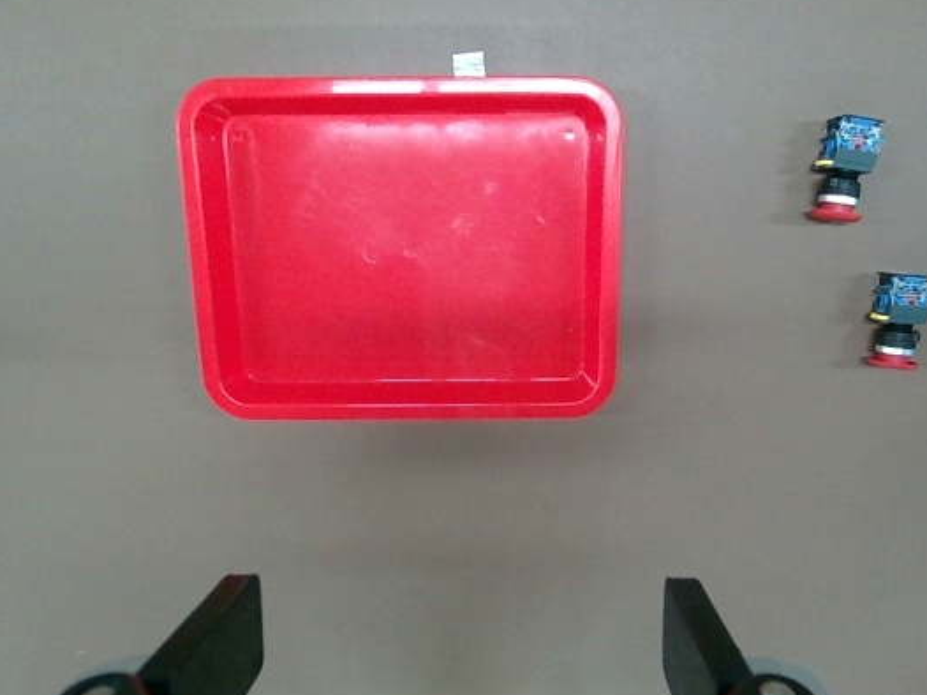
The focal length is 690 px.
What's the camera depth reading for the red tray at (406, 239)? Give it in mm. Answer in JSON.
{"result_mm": 552}
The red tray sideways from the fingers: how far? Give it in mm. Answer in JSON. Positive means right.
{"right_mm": -72}
